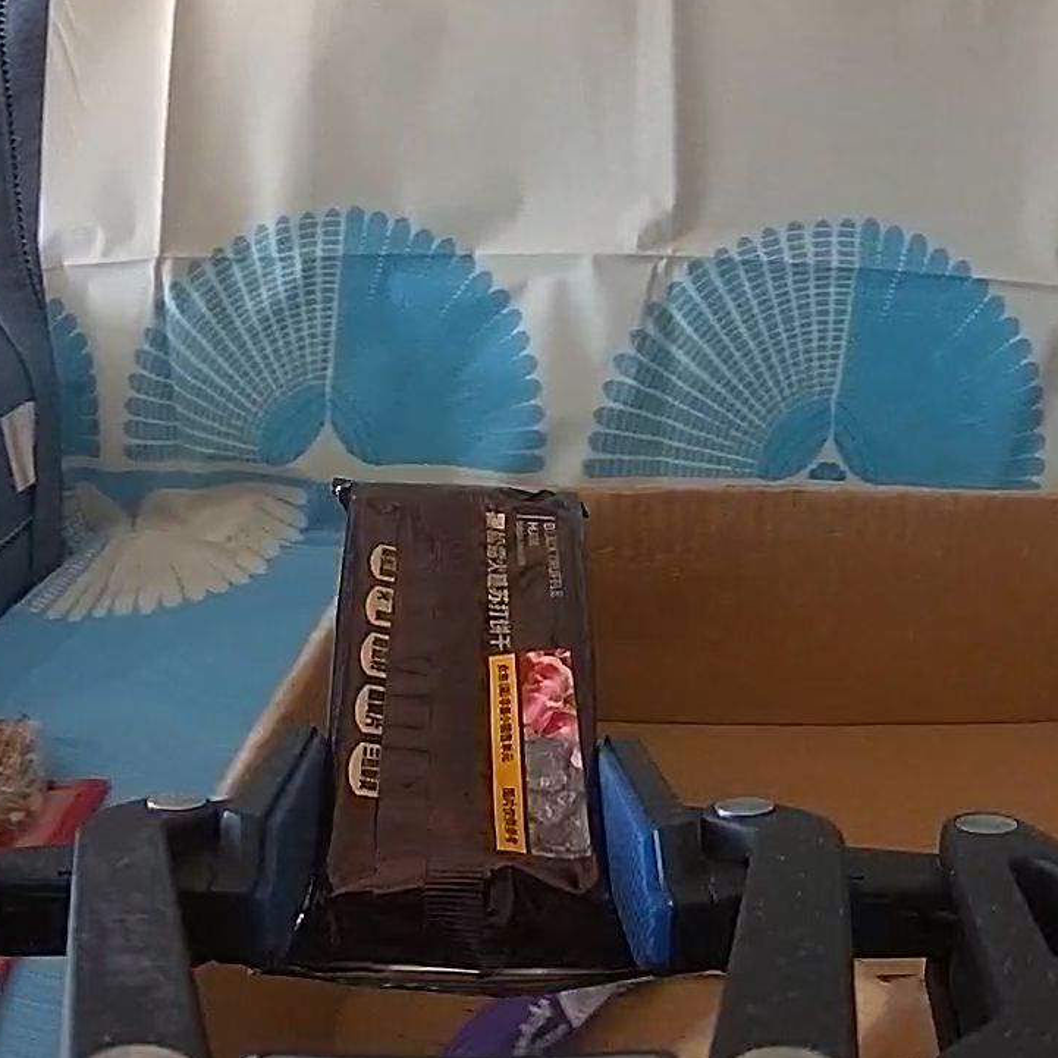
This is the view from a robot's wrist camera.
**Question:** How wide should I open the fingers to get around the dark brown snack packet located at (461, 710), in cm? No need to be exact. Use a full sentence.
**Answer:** The estimated width of the dark brown snack packet located at (461, 710) is 3 centimeters.

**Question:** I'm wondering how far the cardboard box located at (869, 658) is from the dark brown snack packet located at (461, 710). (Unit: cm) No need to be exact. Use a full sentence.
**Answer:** The estimated distance from the cardboard box located at (869, 658) to the dark brown snack packet located at (461, 710) is 30 centimeters.

